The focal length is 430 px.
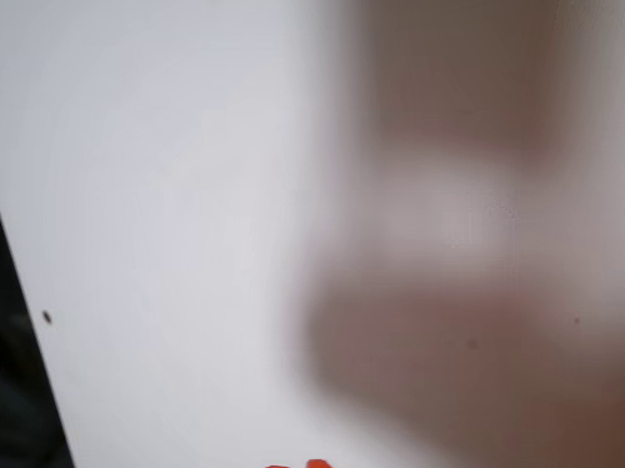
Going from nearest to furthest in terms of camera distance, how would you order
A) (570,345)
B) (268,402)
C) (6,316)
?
(570,345) → (268,402) → (6,316)

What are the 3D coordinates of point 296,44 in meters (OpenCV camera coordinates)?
(-0.004, -0.046, 0.109)

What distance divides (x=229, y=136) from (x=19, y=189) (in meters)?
0.123

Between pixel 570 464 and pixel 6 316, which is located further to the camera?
pixel 6 316

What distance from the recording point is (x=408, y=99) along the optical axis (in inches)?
4.02

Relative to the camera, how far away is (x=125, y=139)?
0.479 ft

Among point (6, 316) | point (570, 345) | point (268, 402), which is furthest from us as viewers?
point (6, 316)

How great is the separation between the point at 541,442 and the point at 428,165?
7.9 centimetres

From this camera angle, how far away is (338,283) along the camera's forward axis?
12.8 cm

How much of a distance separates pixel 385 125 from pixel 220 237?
6.6 cm

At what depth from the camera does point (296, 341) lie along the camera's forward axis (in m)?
0.143

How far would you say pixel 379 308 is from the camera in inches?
4.89

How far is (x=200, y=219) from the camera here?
143 millimetres

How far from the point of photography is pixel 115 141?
0.487 feet

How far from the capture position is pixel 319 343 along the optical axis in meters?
0.139

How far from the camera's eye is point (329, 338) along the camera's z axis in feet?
0.447

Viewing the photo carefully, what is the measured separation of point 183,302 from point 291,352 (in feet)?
0.157

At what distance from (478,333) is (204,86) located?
0.101 m

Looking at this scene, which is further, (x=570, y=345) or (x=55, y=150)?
(x=55, y=150)

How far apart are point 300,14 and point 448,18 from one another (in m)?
0.034

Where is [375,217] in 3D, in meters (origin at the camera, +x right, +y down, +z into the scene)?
(0.016, -0.004, 0.115)

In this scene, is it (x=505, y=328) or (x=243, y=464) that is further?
(x=243, y=464)

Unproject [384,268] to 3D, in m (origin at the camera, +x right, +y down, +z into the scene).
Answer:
(0.019, 0.010, 0.119)
